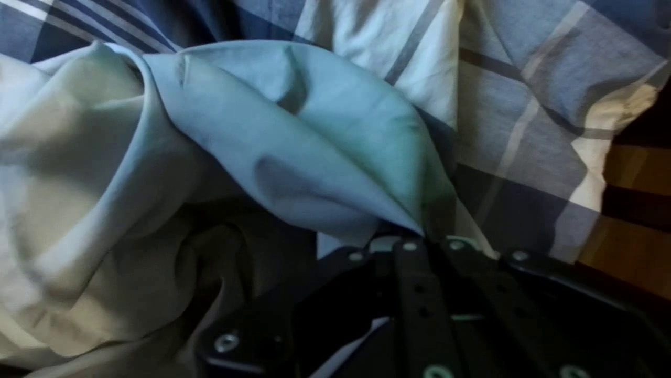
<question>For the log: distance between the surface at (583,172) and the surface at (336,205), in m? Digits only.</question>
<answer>0.277</answer>
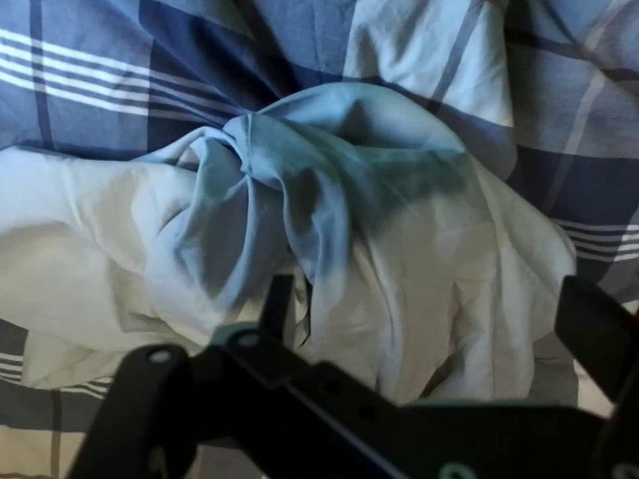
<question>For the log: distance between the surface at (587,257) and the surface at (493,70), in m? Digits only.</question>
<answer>0.203</answer>
